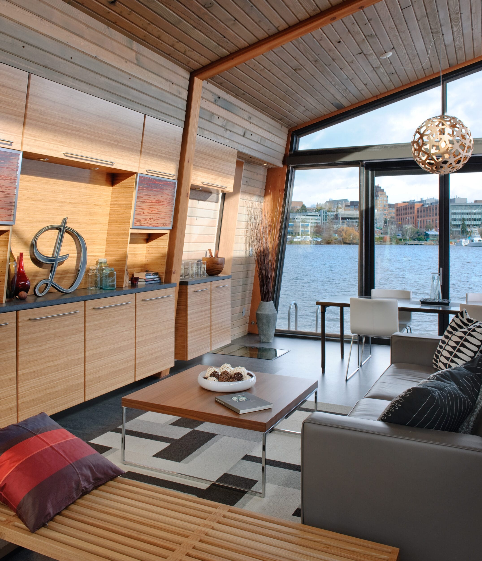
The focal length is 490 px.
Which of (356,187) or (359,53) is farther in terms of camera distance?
(356,187)

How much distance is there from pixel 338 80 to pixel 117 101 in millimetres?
2770

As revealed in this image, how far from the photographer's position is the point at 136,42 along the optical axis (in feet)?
12.2

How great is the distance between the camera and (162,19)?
11.6ft

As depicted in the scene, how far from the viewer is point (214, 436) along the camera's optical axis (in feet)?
10.7

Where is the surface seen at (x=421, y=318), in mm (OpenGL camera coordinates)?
(2261, -469, -6148)

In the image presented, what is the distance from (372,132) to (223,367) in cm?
450

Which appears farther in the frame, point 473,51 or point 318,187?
point 318,187

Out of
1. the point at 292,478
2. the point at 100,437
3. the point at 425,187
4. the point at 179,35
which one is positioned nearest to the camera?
the point at 292,478

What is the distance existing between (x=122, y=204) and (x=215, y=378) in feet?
6.64

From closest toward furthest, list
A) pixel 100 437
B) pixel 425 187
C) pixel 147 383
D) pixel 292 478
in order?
pixel 292 478 → pixel 100 437 → pixel 147 383 → pixel 425 187

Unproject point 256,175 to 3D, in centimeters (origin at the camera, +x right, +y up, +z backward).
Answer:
(20, 142, -663)

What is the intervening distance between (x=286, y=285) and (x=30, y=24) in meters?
4.74

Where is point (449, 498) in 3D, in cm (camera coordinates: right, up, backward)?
(70, -72, -164)

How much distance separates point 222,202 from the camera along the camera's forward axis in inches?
245

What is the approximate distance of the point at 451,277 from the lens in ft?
20.0

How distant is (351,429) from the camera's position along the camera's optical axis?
5.85 feet

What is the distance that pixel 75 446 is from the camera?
2111mm

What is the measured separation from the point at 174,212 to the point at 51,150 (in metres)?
1.51

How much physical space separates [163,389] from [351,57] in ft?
12.6

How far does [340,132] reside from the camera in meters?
6.49

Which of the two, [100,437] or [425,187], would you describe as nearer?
[100,437]

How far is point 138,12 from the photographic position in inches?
133
